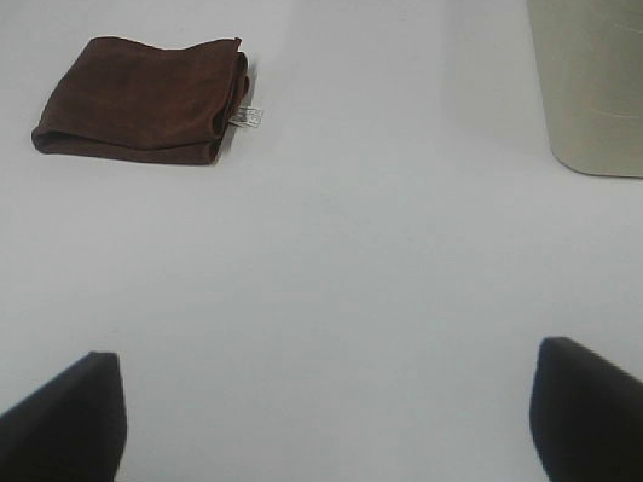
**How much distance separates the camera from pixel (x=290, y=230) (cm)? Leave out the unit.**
45.4

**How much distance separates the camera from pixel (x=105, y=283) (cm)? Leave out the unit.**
43.1

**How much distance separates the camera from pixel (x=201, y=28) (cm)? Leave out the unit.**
62.4

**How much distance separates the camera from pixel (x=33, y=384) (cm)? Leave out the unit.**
38.5

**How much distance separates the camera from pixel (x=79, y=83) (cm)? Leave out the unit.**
53.0

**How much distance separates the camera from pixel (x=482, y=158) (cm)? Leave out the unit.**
49.2

